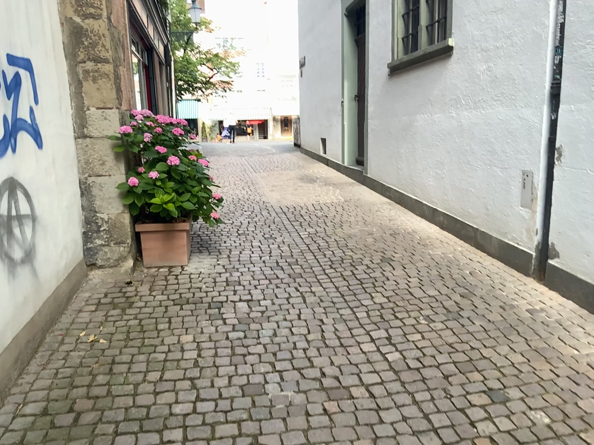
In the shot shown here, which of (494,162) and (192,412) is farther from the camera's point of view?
(494,162)

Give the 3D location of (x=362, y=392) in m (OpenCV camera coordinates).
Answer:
(0.35, 0.85, 2.48)

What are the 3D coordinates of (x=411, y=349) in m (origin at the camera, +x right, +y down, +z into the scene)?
(0.69, 0.74, 2.87)

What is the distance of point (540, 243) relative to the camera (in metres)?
3.66

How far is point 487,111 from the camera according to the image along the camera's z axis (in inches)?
170

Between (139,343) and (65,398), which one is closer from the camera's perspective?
(65,398)

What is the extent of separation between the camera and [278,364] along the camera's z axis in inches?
108

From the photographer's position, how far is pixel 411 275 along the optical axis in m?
4.00

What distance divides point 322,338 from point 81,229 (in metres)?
2.13

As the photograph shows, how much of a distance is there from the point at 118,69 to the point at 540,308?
139 inches

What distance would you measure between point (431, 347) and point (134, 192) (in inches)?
100

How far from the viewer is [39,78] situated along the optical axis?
3113 millimetres

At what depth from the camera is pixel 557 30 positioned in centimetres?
337

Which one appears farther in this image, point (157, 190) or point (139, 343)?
point (157, 190)

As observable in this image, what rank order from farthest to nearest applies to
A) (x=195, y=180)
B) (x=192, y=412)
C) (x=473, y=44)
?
(x=473, y=44)
(x=195, y=180)
(x=192, y=412)

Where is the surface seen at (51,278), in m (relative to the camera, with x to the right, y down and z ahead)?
(-1.53, 0.35, 3.14)

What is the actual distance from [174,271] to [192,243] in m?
0.77

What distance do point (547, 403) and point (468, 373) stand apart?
0.39 m

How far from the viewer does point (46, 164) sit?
314 centimetres

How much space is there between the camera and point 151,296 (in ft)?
12.0

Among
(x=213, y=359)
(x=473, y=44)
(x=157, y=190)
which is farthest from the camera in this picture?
(x=473, y=44)

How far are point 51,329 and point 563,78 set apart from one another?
373 cm

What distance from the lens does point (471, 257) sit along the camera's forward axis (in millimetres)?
4391
